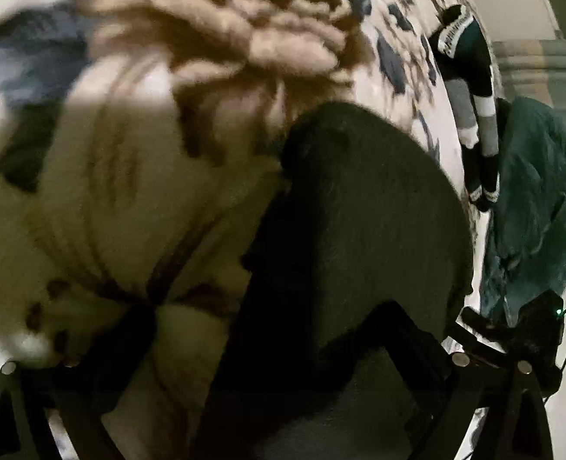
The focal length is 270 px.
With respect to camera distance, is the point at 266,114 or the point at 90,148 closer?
the point at 90,148

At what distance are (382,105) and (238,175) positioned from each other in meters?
0.114

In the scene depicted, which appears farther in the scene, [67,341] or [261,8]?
[261,8]

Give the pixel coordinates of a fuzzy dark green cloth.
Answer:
(532,207)

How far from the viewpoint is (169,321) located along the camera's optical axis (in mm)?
85

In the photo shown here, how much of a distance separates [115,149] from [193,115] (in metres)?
0.029

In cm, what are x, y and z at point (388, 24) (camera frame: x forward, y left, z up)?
(15.3, -8.9, 16.4)

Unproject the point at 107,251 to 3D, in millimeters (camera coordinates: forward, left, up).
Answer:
(69, 54, -7)

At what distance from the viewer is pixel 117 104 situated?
0.062 meters

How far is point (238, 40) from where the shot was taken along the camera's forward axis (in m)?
0.083

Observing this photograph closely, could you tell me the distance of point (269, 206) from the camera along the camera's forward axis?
10.6 centimetres

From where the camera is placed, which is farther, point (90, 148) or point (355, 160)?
point (355, 160)

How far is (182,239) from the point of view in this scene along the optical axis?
8.5 centimetres

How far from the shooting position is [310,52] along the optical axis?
10.6 centimetres

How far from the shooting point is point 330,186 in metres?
0.095

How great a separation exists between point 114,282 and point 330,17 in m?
0.164

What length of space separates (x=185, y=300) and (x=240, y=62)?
92mm

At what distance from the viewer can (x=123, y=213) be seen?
0.230 ft
